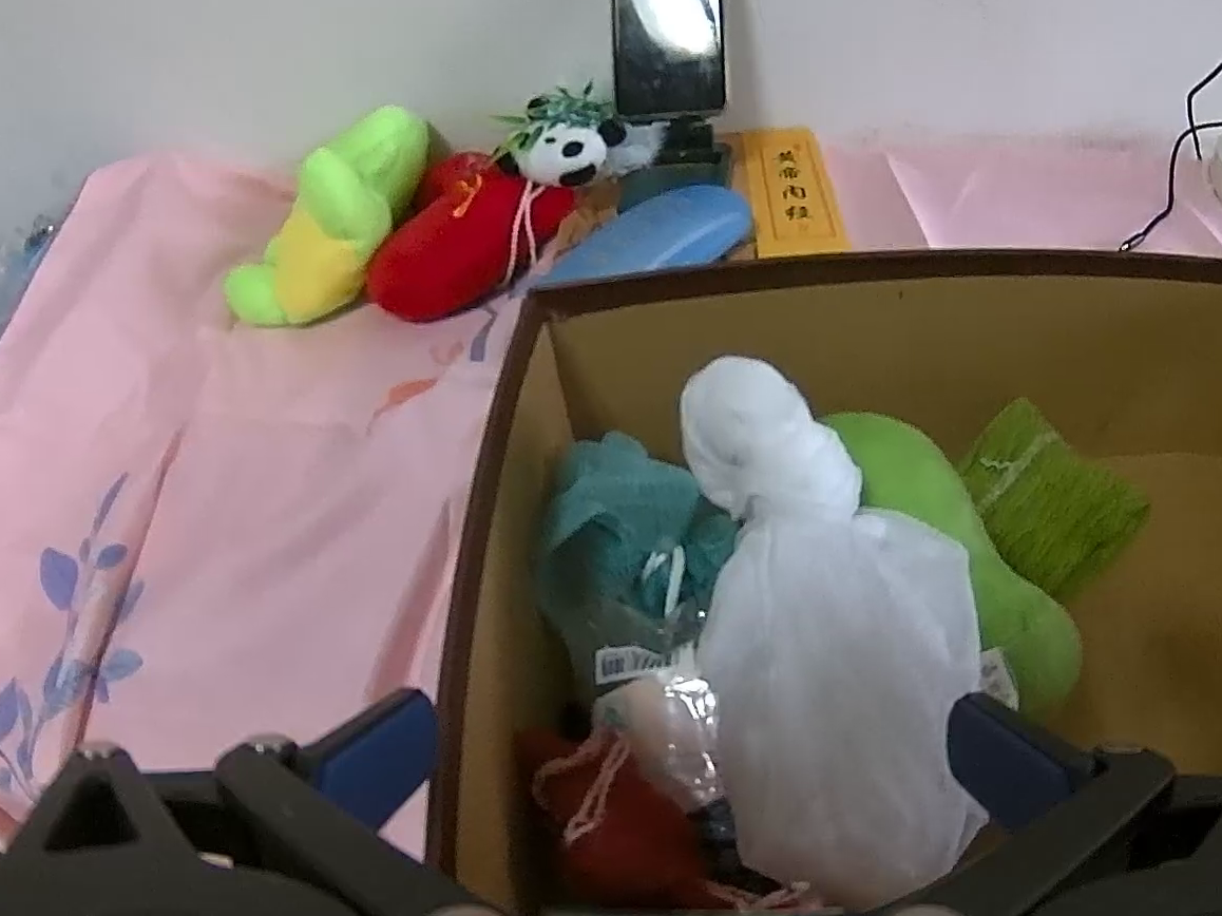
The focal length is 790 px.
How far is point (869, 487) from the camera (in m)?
0.243
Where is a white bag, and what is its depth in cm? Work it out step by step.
Pixel: (834, 650)
Edge pixels: (699, 638), (977, 620)
Size in pixels = √((977 − 699)² + (638 − 620)²) = 279 px
Actual size ≈ 7.0 cm
Distance = focal length × actual size / size in pixels = 790 × 7.0 / 279 = 19.8 cm
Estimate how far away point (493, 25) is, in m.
0.477
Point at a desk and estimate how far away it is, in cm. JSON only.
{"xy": [253, 460], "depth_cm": 39.2}
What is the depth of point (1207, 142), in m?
0.512
